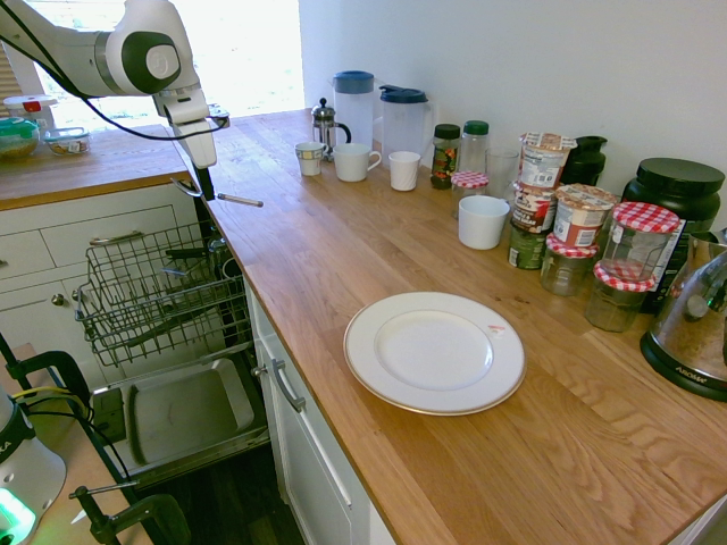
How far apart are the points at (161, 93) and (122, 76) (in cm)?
10.4
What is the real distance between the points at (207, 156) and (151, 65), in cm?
15.8
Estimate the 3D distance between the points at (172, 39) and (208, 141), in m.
0.159
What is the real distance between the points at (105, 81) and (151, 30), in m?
0.105
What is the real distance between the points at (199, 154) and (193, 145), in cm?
1.7
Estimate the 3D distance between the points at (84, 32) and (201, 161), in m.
0.239
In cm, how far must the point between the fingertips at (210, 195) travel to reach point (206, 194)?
1.6
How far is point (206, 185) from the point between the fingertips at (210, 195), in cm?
3.2
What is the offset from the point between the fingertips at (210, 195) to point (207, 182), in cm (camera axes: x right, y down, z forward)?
0.4, -2.2, -3.1
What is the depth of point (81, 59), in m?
0.638
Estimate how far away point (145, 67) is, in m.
0.638
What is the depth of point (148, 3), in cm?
66.3
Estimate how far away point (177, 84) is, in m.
0.731
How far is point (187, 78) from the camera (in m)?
0.740
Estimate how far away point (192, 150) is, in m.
0.741
